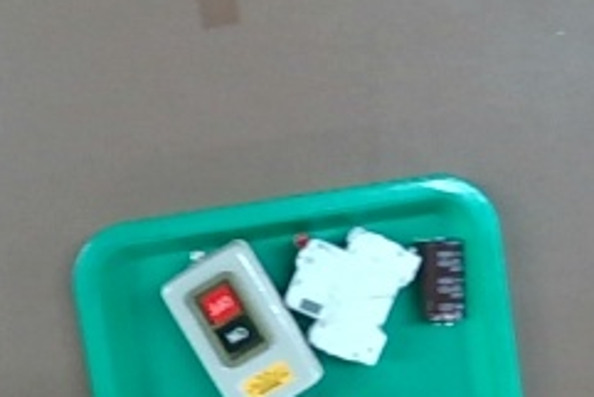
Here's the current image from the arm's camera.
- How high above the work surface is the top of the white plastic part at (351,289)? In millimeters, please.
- roughly 32 mm
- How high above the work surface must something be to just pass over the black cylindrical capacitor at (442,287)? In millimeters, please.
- roughly 25 mm
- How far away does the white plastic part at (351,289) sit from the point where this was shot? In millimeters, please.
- roughly 581 mm
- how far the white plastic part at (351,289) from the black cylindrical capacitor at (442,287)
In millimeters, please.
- roughly 57 mm
